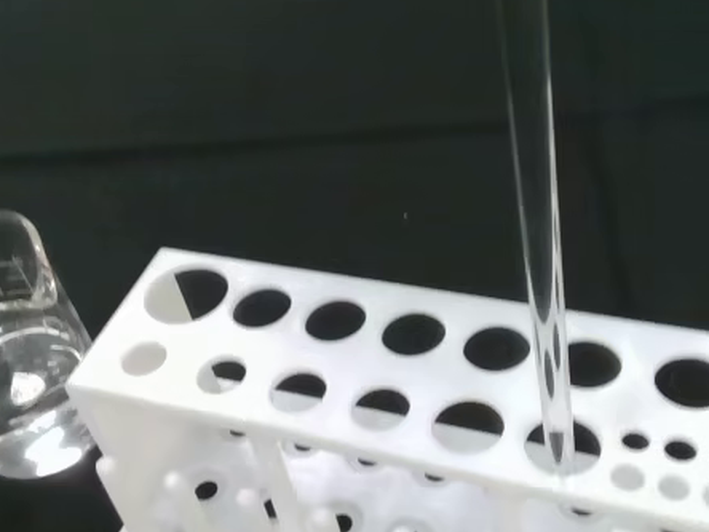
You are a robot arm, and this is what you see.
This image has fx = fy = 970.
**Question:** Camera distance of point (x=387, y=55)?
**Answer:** ~62.5 cm

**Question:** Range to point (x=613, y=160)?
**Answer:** ~51.8 cm

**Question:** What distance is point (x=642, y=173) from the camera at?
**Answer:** ~50.8 cm

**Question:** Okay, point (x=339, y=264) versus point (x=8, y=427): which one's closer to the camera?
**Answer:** point (x=8, y=427)

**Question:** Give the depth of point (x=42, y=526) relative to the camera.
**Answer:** ~40.1 cm

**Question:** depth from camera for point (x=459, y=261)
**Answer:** ~48.0 cm

